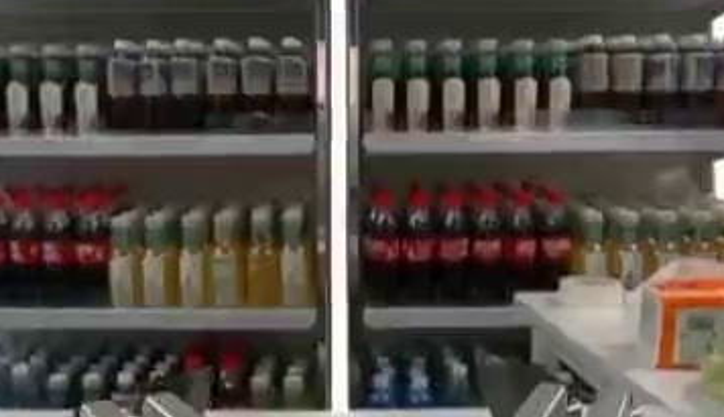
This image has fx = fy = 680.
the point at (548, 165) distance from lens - 169.3 centimeters
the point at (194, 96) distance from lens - 141.0 centimeters
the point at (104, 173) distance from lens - 166.5 centimeters
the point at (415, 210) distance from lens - 139.7 centimeters
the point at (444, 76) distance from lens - 141.7 centimeters
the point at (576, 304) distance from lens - 110.4 centimeters
